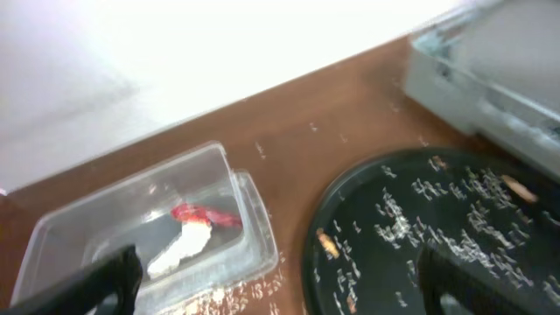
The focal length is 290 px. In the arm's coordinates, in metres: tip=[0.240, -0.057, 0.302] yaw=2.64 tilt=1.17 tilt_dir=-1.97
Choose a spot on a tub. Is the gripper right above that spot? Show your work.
Tub: at (246, 220)
Going straight down, the gripper lands: below the picture
Gap right in the picture ≈ -0.094 m
Gap up in the picture ≈ 0.132 m
Picture right, in the arm's axes = (cos(yaw), sin(yaw)) = (cos(2.64), sin(2.64)) = (-0.877, 0.481)
Picture up, in the arm's axes = (-sin(yaw), cos(yaw)) = (-0.481, -0.877)
Move = gap right × picture right + gap up × picture up = -0.094 × (-0.877, 0.481) + 0.132 × (-0.481, -0.877) = (0.019, -0.161) m
Goal = tip + move = (0.240, -0.057) + (0.019, -0.161) = (0.259, -0.218) m
Length of the move = √(0.019² + (-0.161)²) = 0.162 m
Lined up (within 0.02 m)? 0.162 ≥ 0.02, so no
